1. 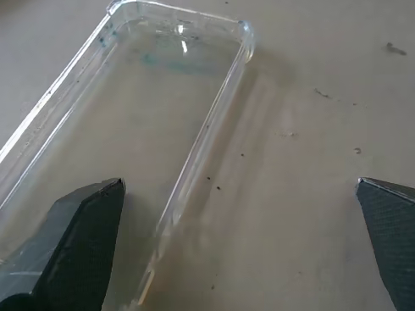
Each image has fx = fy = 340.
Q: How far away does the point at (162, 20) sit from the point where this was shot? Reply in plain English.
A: From the viewpoint of this photo, the point at (162, 20) is 142 mm away.
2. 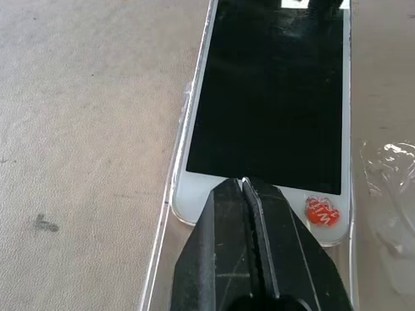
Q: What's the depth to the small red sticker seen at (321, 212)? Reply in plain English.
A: The distance from the camera to the small red sticker seen at (321, 212) is 104 mm.
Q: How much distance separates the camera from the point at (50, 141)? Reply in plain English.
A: The camera is separated from the point at (50, 141) by 122 mm.
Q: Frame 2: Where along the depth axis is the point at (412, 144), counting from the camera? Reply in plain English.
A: The picture puts the point at (412, 144) at a depth of 135 mm.
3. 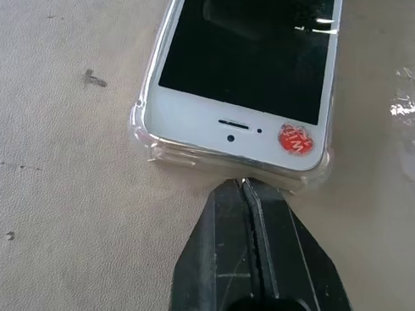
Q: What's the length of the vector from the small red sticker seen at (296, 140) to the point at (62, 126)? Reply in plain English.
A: In the real scene, the small red sticker seen at (296, 140) and the point at (62, 126) are separated by 72 mm, point to point.
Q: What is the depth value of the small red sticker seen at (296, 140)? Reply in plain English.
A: The picture puts the small red sticker seen at (296, 140) at a depth of 102 mm.
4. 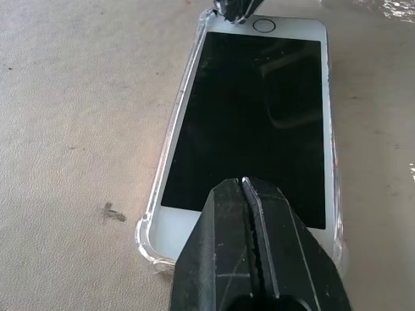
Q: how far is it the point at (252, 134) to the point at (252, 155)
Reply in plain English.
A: The point at (252, 134) and the point at (252, 155) are 10 mm apart.
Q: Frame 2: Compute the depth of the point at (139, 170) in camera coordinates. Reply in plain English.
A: In camera coordinates, the point at (139, 170) has a depth of 117 mm.
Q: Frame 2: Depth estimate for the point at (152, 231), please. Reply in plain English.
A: From where the picture was taken, the point at (152, 231) is about 105 mm away.
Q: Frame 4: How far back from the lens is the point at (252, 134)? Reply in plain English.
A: The point at (252, 134) has a depth from the camera of 125 mm.
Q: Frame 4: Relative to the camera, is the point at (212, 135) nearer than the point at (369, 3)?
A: Yes
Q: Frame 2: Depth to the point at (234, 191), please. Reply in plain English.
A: The range from the camera to the point at (234, 191) is 90 mm.
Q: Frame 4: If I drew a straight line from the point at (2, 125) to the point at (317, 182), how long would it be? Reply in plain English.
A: The distance separating the point at (2, 125) and the point at (317, 182) is roughly 116 mm.
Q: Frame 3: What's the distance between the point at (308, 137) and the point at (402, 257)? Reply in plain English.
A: Taking depth into account, the point at (308, 137) and the point at (402, 257) are 48 mm apart.
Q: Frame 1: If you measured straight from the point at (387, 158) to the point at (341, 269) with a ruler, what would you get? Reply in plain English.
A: Going straight from the point at (387, 158) to the point at (341, 269) covers 42 mm.
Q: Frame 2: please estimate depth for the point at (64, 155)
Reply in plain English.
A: Looking through the camera, the point at (64, 155) is about 119 mm away.
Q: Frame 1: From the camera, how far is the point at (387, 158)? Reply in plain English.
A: The point at (387, 158) lies at roughly 110 mm from the camera.
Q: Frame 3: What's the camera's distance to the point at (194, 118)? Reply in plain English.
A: Relative to the camera, the point at (194, 118) sits at a depth of 103 mm.
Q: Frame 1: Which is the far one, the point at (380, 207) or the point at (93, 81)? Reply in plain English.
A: Comparing the point at (380, 207) with the point at (93, 81), the object at greater depth is the point at (93, 81).
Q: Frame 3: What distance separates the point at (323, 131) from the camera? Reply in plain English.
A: The camera sees the point at (323, 131) at a depth of 104 mm.
